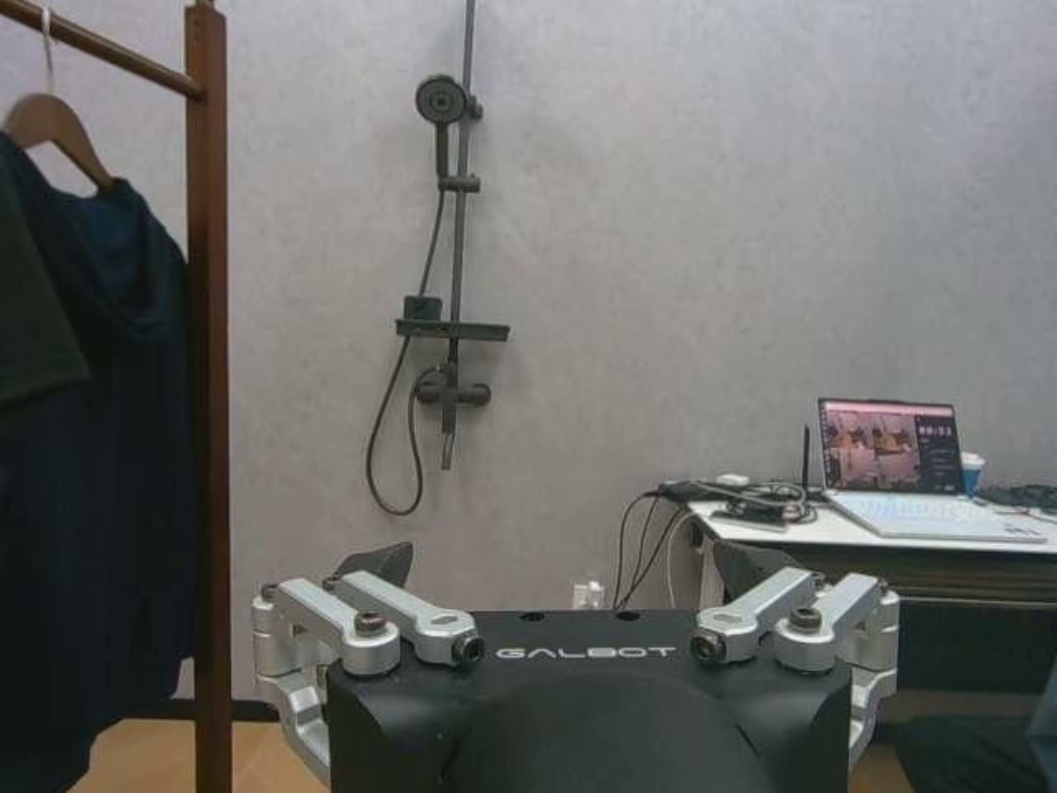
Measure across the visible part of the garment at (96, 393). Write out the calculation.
Real span ~ 64.2 cm
Opposite edges: (96, 195), (96, 732)
Apparent span = 732 - 195 = 537 px
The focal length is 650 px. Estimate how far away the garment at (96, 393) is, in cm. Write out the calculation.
Depth = focal length * real span / apparent span = 650 * 64.2 / 537 = 77.7 cm
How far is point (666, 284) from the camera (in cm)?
172.4
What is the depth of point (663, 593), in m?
1.727
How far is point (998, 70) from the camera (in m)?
1.693
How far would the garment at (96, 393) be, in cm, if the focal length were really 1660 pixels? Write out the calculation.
Depth = focal length * real span / apparent span = 1660 * 64.2 / 537 = 198.5 cm
